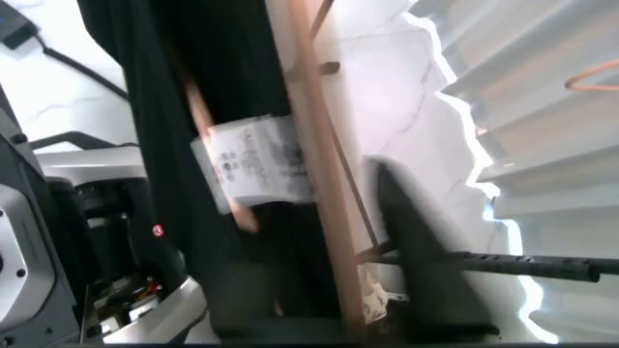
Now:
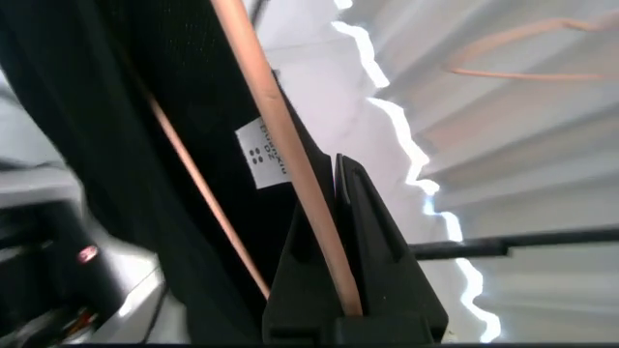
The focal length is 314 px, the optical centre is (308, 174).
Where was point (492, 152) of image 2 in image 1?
[571, 160]
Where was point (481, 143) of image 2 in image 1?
[558, 149]
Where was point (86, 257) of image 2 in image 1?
[158, 233]
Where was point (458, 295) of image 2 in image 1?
[516, 309]
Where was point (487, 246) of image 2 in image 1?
[569, 268]
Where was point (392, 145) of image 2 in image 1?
[453, 144]
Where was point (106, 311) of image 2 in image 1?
[172, 284]
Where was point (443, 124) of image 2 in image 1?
[514, 125]
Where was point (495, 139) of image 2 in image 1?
[577, 146]
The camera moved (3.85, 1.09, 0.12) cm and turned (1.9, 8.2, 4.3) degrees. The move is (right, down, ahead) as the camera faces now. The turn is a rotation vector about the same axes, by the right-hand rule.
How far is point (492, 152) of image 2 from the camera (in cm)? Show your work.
In image 1: (571, 160)
Lens distortion: small
Corrected for the turn = (571, 160) rotated by (-1.9, -8.2, -4.3) degrees = (501, 155)
Parallax in x = 501 - 492 = 9 px, too small to triangulate
Depth: about 112.5 cm
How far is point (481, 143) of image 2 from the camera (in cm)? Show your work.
In image 1: (558, 149)
Lens distortion: small
Corrected for the turn = (558, 149) rotated by (-1.9, -8.2, -4.3) degrees = (489, 146)
Parallax in x = 489 - 481 = 8 px, too small to triangulate
Depth: about 116.0 cm
